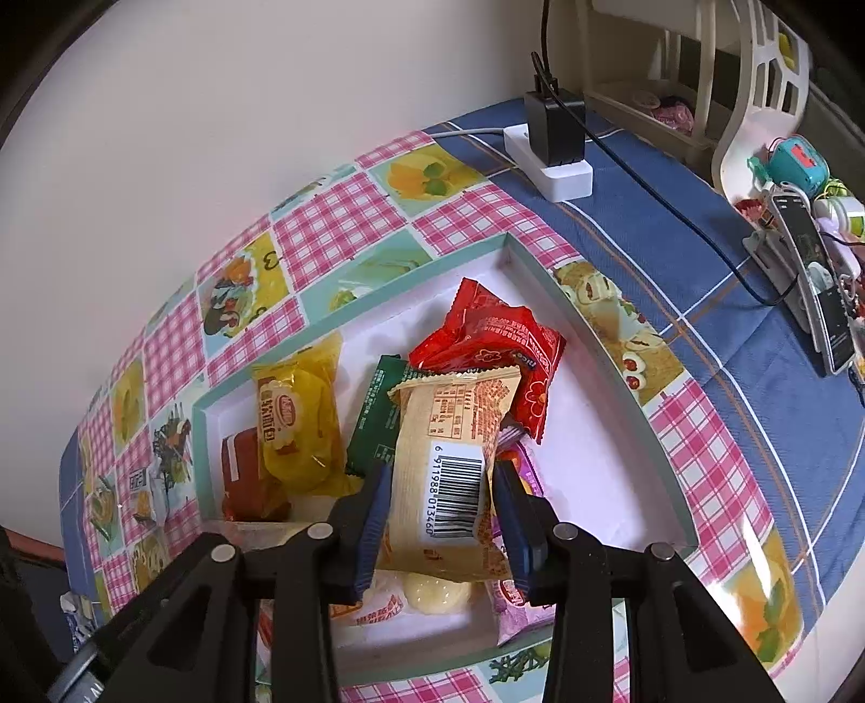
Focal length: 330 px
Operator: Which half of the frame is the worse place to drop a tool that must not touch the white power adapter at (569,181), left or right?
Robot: right
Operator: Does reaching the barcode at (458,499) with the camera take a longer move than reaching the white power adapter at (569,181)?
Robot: no
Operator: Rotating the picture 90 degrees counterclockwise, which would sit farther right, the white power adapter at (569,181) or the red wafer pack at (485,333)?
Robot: the red wafer pack
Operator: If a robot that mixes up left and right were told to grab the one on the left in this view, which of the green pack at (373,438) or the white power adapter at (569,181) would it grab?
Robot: the white power adapter
